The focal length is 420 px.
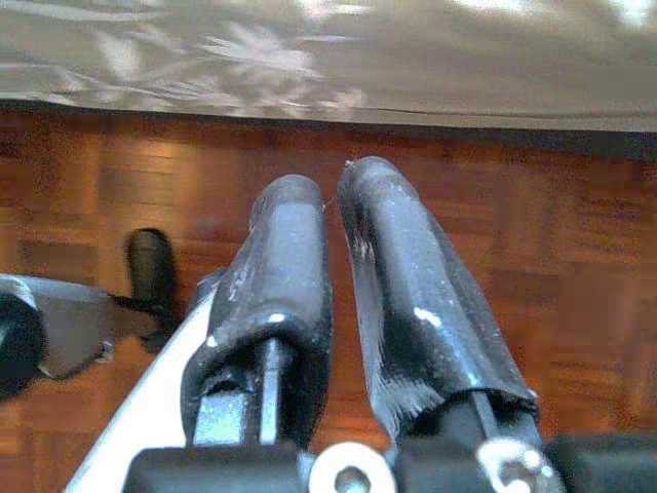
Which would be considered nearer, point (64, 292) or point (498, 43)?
point (498, 43)

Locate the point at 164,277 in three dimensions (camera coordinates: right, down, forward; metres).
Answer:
(-0.263, 0.057, 0.665)

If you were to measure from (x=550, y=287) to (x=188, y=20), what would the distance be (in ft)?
2.256

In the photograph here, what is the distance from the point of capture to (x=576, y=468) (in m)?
0.053

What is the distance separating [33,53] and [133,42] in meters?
0.092

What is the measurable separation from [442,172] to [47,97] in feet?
1.793

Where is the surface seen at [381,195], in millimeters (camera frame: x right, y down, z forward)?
(10, -8, 72)

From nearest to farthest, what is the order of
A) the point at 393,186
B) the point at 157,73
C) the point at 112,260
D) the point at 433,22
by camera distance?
the point at 393,186 < the point at 433,22 < the point at 157,73 < the point at 112,260

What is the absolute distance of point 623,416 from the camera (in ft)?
2.486

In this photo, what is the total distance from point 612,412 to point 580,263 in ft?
0.971

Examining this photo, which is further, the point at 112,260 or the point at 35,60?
the point at 112,260

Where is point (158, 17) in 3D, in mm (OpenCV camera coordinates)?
(-130, -175, 316)

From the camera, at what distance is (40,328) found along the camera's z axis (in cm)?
36.7

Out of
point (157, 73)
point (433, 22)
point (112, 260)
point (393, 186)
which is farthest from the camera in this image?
point (112, 260)

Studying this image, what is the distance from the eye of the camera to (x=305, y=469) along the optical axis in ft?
0.171

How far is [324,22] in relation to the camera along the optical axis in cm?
31.1

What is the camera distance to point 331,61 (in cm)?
35.1

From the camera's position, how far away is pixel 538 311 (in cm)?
72.0

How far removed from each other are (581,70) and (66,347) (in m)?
0.533

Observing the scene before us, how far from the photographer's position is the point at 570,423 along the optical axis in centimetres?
75.9

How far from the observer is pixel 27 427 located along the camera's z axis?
732 mm

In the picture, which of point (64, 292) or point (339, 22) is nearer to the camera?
point (339, 22)

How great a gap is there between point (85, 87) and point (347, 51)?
26.3 cm
